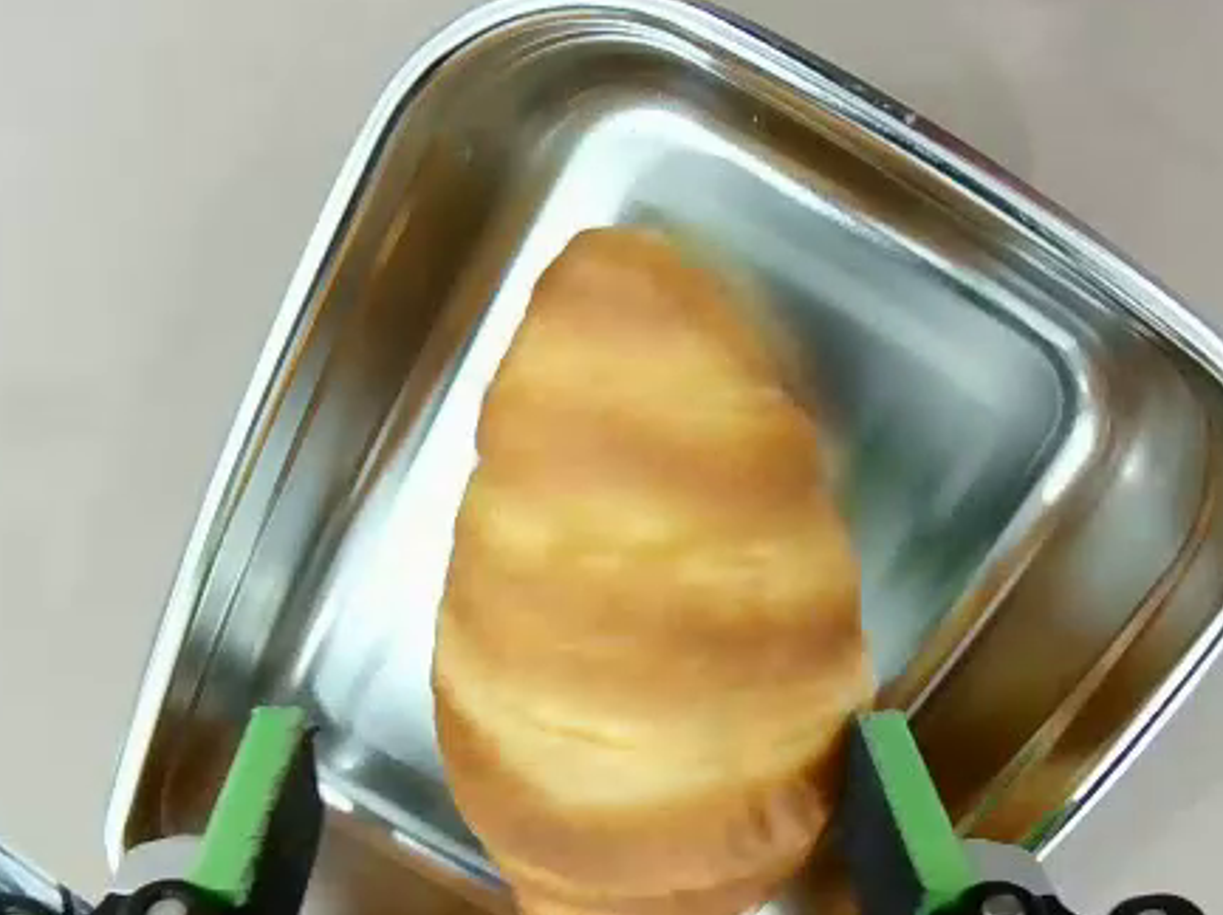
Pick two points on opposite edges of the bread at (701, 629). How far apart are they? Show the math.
Real size ≈ 6.3 cm
Edge pixels: (448, 586), (865, 658)
Apparent size = √((865 - 448)² + (658 - 586)²) = 423 px
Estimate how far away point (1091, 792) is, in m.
0.12
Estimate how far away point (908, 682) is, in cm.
18.2
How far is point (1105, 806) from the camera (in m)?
0.19
